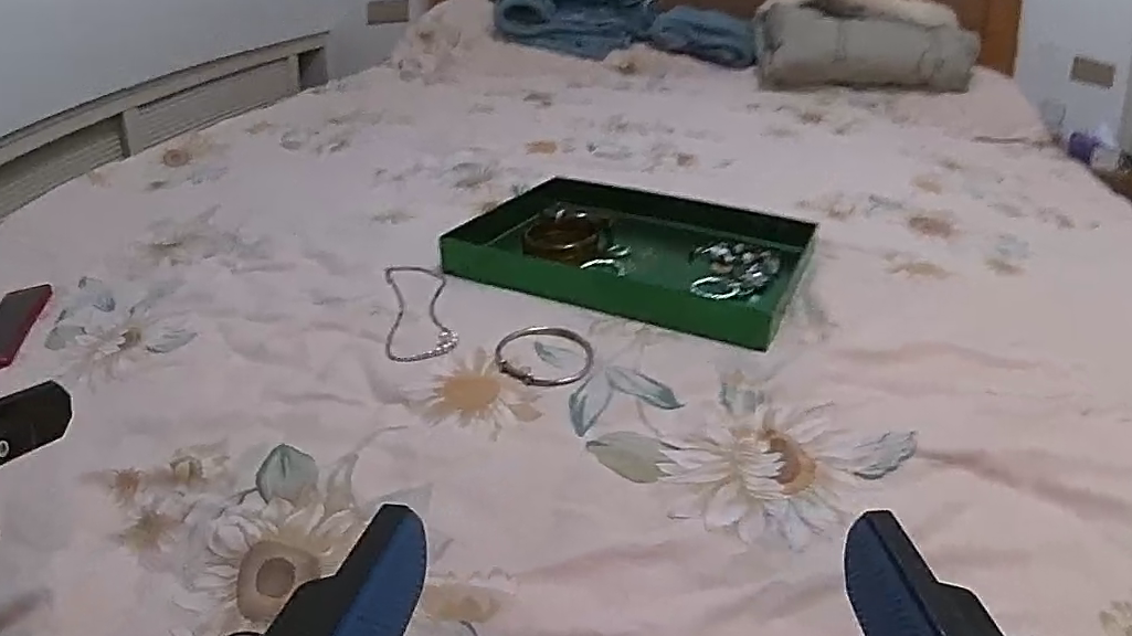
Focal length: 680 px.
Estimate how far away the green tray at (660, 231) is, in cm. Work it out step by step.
True size ≈ 30.9 cm
Edges: (480, 215), (795, 289)
Size in pixels = √((795 - 480)² + (289 - 215)²) = 324 px
Distance from the camera = focal length · true size / size in pixels = 680 · 30.9 / 324 = 64.9 cm
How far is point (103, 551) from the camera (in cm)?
29.5
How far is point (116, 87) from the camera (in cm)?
127.7
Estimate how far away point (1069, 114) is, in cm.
182.1
